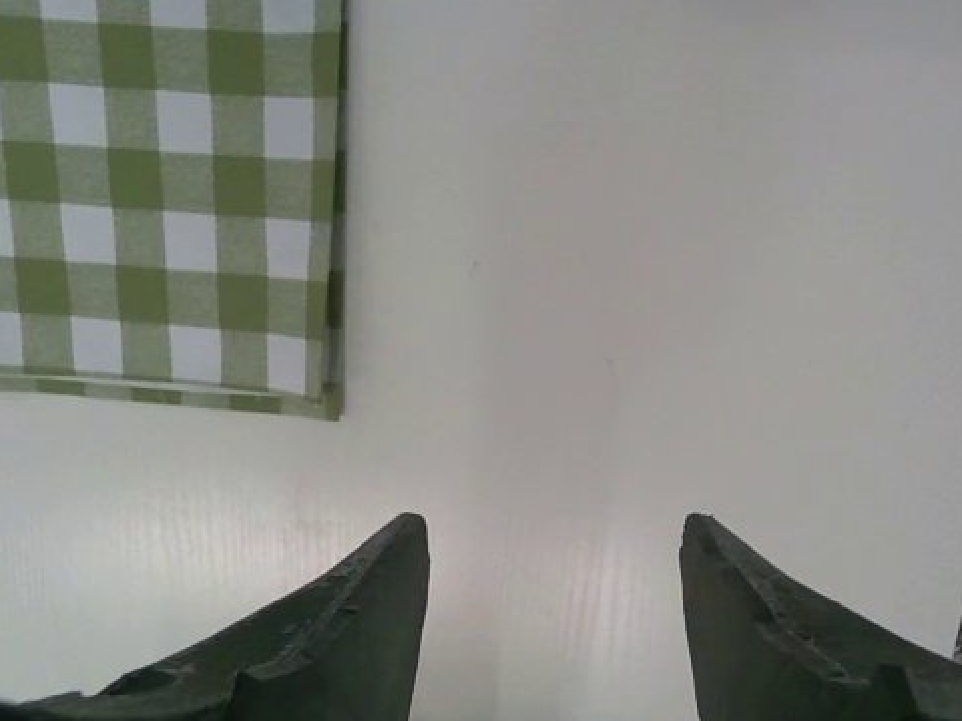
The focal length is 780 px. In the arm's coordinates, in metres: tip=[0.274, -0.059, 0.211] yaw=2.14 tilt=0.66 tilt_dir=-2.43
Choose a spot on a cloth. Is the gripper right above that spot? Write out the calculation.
Cloth: pixel (128, 156)
Going straight down, the gripper lands at: (600, 370)
Offset right in the picture ≈ -0.208 m
Offset up in the picture ≈ 0.091 m
Picture right, in the arm's axes = (cos(yaw), sin(yaw)) = (cos(2.14), sin(2.14)) = (-0.539, 0.842)
Picture up, in the arm's axes = (-sin(yaw), cos(yaw)) = (-0.842, -0.539)
Move = offset right × picture right + offset up × picture up = -0.208 × (-0.539, 0.842) + 0.091 × (-0.842, -0.539) = (0.035, -0.224) m
Goal = tip + move = (0.274, -0.059) + (0.035, -0.224) = (0.309, -0.283) m
Distance to move = √(0.035² + (-0.224)²) = 0.227 m
Lined up (within 0.02 m)? 0.227 ≥ 0.02, so no
